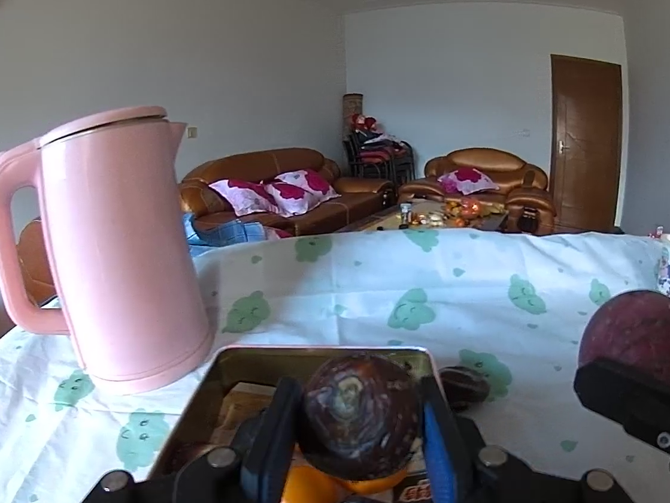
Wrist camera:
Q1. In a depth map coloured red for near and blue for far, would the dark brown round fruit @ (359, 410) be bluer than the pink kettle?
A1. No.

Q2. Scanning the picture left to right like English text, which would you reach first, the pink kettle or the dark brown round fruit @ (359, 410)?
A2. The pink kettle.

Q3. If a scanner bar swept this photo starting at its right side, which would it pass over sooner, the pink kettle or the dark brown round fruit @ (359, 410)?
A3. The dark brown round fruit.

